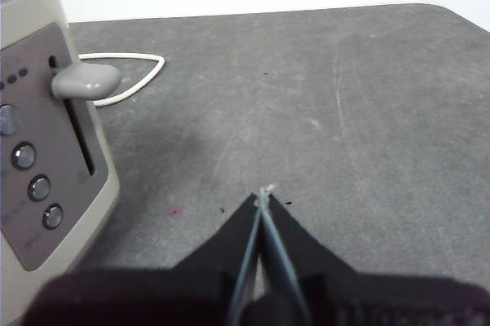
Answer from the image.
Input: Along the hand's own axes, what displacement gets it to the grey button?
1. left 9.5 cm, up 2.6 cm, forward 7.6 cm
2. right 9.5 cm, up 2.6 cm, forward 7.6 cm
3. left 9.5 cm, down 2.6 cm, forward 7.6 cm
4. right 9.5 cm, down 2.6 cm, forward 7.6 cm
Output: 1. left 9.5 cm, up 2.6 cm, forward 7.6 cm
